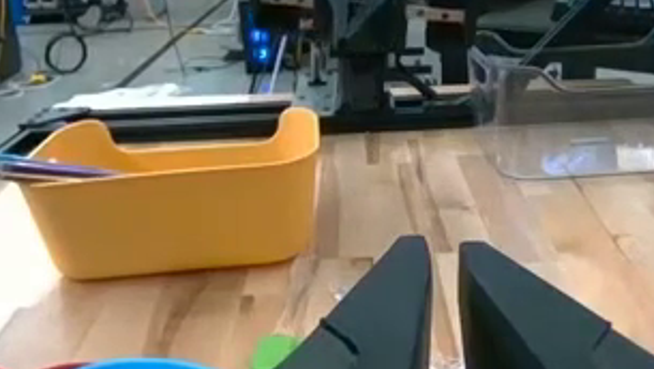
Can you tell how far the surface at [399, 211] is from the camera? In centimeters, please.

59.0 cm from the camera.

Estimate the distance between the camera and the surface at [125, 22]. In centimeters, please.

Roughly 451.5 cm.

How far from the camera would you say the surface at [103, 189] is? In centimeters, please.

Around 47.4 cm.

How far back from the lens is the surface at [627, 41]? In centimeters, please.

Maybe 73.9 cm.

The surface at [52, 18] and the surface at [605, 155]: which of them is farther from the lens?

The farther one is the surface at [52, 18].

